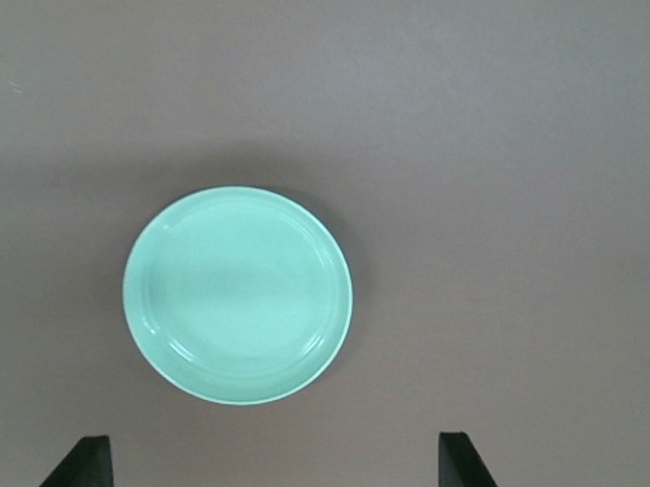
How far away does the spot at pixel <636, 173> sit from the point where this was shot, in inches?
Depth: 19.0 in.

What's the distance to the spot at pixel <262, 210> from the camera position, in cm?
Roughly 48.0 cm.

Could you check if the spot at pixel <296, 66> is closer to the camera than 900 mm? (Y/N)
Y

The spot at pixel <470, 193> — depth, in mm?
That's 485 mm.

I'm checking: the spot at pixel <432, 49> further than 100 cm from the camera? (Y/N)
N

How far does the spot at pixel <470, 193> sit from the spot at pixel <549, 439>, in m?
About 0.255 m, straight-line.

